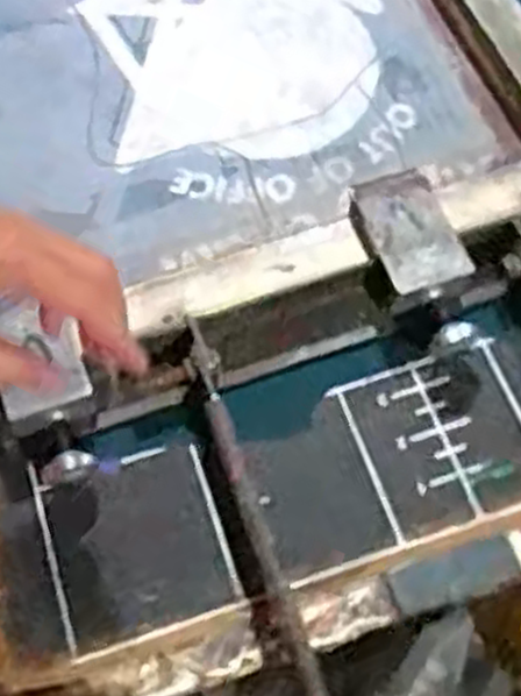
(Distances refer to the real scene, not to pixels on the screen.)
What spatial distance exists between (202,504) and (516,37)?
399mm

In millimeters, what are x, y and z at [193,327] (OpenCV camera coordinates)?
(-43, -14, 597)

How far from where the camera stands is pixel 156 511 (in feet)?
1.949

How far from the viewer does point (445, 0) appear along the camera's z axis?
0.721 metres

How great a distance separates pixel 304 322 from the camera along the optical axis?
2.088 feet

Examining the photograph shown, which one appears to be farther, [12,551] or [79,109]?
[79,109]

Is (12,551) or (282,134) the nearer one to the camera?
(12,551)

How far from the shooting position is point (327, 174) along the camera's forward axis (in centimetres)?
67.8

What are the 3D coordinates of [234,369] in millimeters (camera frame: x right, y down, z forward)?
(-18, 12, 621)

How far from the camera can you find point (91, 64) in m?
0.713

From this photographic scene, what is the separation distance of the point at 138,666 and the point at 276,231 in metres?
0.291

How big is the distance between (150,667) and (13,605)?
8.8cm

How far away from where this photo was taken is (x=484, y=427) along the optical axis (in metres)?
0.615

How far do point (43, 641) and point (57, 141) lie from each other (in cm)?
35.0

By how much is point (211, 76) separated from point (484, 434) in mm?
330

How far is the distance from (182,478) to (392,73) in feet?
1.141

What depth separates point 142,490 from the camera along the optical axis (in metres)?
0.597

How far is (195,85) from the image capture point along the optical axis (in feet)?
2.316

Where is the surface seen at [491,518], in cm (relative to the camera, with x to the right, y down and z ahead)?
(13.5, 9.7, 60.2)

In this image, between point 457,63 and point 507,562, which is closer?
point 507,562

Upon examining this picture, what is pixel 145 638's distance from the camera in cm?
57.1
